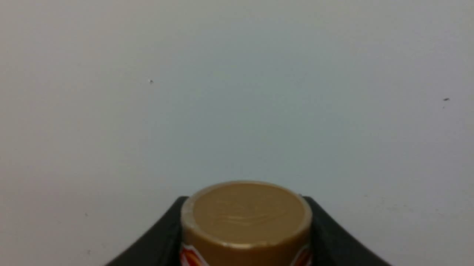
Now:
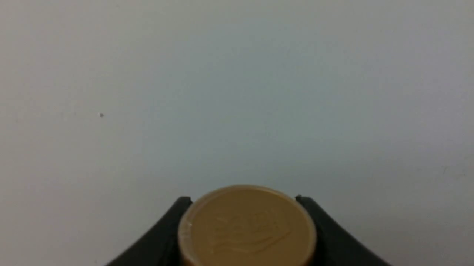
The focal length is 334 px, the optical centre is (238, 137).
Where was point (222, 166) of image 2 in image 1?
[208, 155]
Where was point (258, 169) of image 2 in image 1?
[234, 165]
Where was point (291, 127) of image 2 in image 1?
[270, 137]
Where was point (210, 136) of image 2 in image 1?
[208, 128]
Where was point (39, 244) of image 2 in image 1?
[12, 192]
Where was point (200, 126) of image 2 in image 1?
[203, 118]
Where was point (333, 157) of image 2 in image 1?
[292, 168]
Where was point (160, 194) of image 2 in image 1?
[148, 167]
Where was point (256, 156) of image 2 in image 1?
[237, 153]
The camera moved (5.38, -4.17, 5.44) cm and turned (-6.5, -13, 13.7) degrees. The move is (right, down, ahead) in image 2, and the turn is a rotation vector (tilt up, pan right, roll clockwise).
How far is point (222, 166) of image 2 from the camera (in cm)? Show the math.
Match in image 1: (208, 155)
Lens distortion: small
With the camera's turn undone = (208, 155) rotated by (6.5, 13, -13.7) degrees = (284, 115)
Disparity in x = 284 - 222 = 62 px
Pixels from centre = 284 - 238 = 46 px
Depth = (focal length × move right - pixels from centre × move ahead) / disparity = (334 × 5.38 - 46 × 5.44) / 62 = (1796.92 - 250.24) / 62 = 1546.68 / 62 = 24.9 cm
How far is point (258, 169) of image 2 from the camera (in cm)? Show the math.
Match in image 1: (234, 165)
Lens distortion: small
With the camera's turn undone = (234, 165) rotated by (6.5, 13, -13.7) degrees = (313, 118)
Disparity in x = 313 - 258 = 55 px
Pixels from centre = 313 - 238 = 75 px
Depth = (focal length × move right - pixels from centre × move ahead) / disparity = (334 × 5.38 - 75 × 5.44) / 55 = (1796.92 - 408) / 55 = 1388.92 / 55 = 25.3 cm
